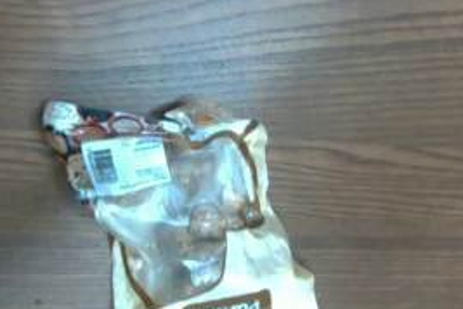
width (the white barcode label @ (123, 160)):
1.8 inches.
